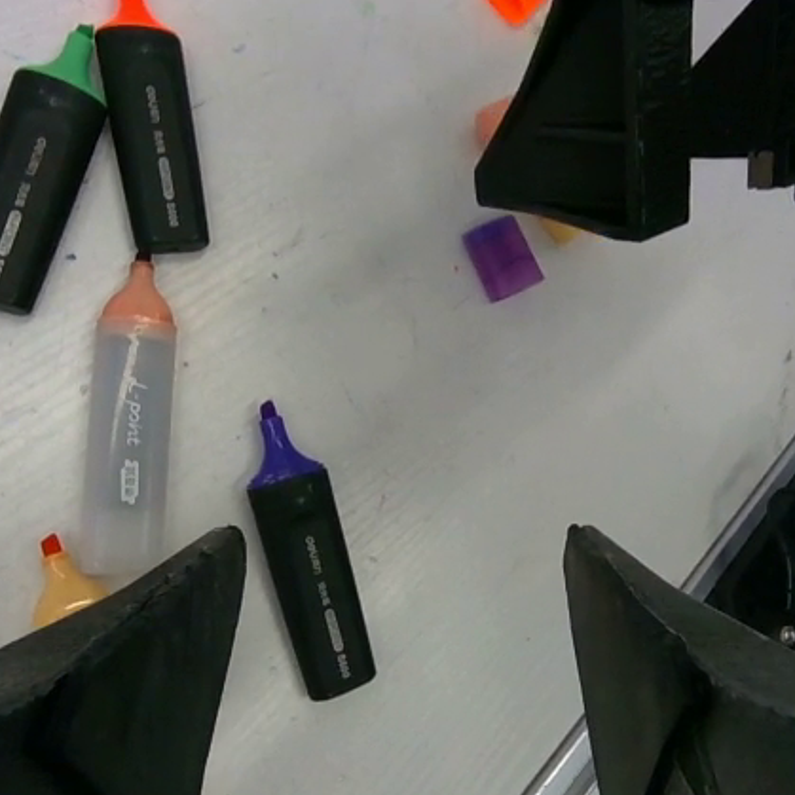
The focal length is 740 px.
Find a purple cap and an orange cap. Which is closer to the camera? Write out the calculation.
Purple cap: pixel (505, 262), depth ≈ 30.0 cm
Orange cap: pixel (133, 14), depth ≈ 24.6 cm
Compare the depths: 24.6 < 30.0
Closer: orange cap
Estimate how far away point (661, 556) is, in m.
0.329
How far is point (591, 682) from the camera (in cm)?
12.6
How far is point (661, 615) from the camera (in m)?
0.098
